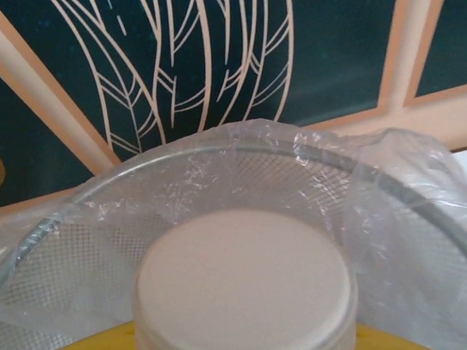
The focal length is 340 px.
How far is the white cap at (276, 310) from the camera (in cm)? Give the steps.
Actual size ≈ 3.9 cm
Endpoints: (135, 310), (354, 310)
Size in the image = 354 − 135 = 219 px
Distance from the camera = focal length × actual size ÷ size in the image = 340 × 3.9 ÷ 219 = 6.1 cm
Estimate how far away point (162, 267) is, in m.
0.07
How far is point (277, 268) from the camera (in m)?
0.07
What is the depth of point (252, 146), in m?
0.18
